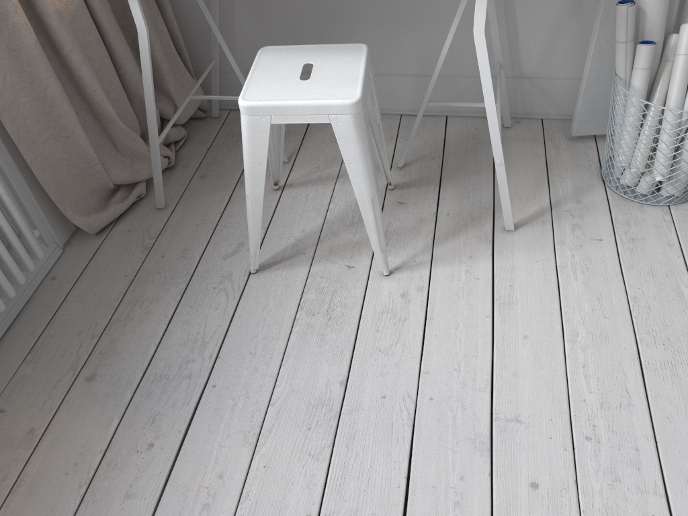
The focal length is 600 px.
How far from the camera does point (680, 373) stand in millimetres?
1405

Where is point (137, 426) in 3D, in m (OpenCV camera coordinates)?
(-0.49, 0.41, 1.41)

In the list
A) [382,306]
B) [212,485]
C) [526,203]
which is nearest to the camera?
[212,485]

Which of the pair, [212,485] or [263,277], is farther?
[263,277]

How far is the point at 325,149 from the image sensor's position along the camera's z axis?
2.17m

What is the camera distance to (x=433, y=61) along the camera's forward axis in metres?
2.13

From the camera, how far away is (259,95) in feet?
4.68

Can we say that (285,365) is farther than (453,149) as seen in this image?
No

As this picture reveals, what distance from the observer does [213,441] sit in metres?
1.37

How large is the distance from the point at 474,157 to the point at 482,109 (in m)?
0.27

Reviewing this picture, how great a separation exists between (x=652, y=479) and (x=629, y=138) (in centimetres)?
100

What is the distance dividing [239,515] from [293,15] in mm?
1638

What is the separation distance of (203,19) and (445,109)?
955 millimetres

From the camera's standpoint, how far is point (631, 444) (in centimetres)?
129

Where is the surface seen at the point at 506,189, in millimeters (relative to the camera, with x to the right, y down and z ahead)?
(460, -187, 1689)

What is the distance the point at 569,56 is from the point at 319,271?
1151 millimetres

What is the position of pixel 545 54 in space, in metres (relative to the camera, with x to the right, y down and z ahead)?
(0.69, -0.69, 2.05)

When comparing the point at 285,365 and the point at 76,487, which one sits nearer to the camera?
the point at 76,487

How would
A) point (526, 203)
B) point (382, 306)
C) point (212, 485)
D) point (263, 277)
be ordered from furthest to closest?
point (526, 203)
point (263, 277)
point (382, 306)
point (212, 485)

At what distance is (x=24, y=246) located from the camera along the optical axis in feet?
5.28

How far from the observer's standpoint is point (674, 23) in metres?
1.70

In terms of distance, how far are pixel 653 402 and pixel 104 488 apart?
125cm

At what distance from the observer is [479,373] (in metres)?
1.44
